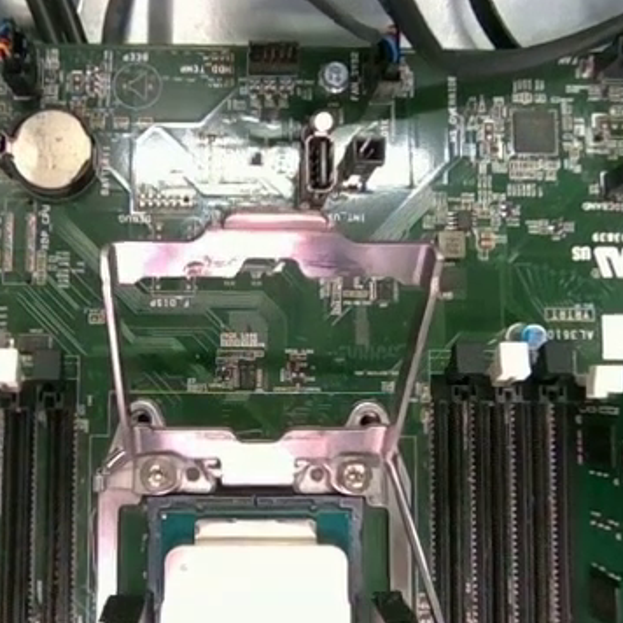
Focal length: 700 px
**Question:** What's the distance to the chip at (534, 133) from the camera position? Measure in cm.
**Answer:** 17.8 cm.

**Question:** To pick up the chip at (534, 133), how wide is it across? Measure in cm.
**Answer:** 1.2 cm.

